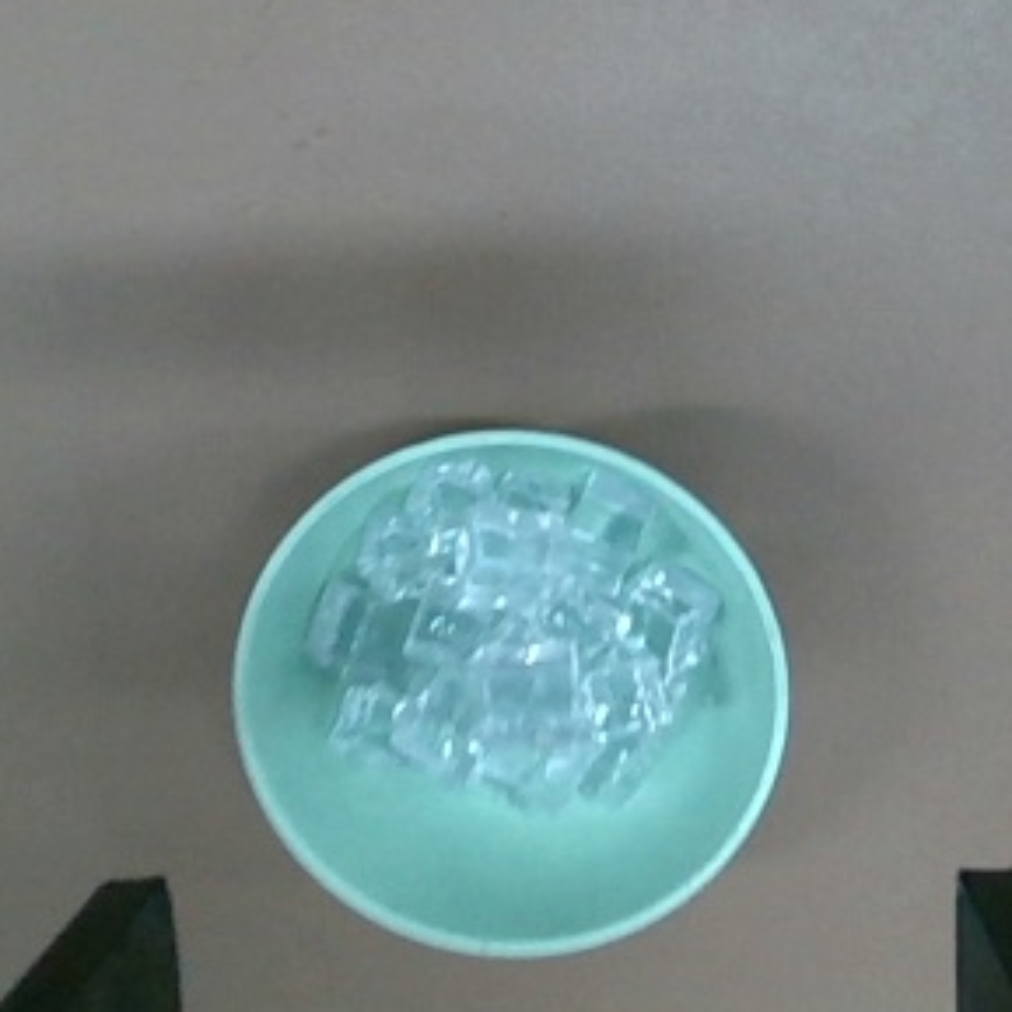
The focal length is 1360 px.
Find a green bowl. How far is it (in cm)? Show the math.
Position in the image: (463, 873)
Endpoints: (236, 693), (786, 693)
Apparent size = 786 - 236 = 550 px
Real size ≈ 13.5 cm
Depth = focal length * real size / apparent size = 1360 * 13.5 / 550 = 33.4 cm
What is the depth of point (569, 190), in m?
0.360
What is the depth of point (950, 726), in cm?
38.8
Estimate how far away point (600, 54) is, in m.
0.354
